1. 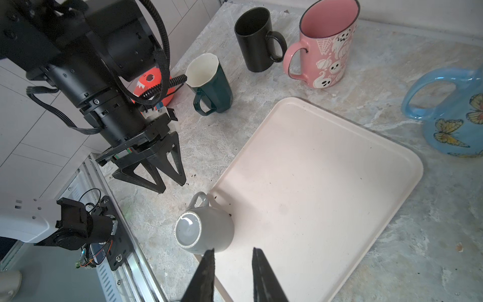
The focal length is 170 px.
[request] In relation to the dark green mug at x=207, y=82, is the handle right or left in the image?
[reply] Right
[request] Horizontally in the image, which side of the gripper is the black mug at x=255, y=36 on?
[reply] Right
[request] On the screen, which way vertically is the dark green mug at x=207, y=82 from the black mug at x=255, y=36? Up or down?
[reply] Down
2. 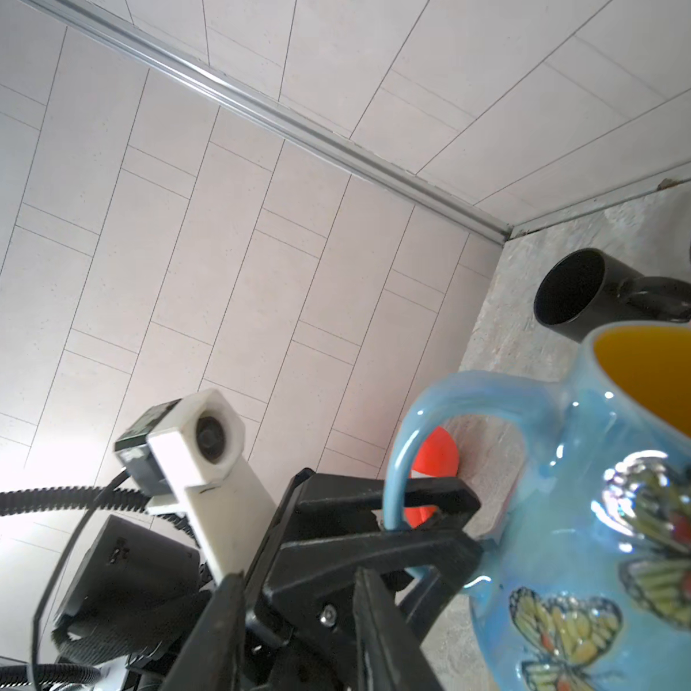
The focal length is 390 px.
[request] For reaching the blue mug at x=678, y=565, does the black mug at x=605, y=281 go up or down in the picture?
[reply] Down
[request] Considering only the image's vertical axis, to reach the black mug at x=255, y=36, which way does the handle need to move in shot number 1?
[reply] Up
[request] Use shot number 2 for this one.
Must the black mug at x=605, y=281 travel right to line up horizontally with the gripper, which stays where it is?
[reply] No
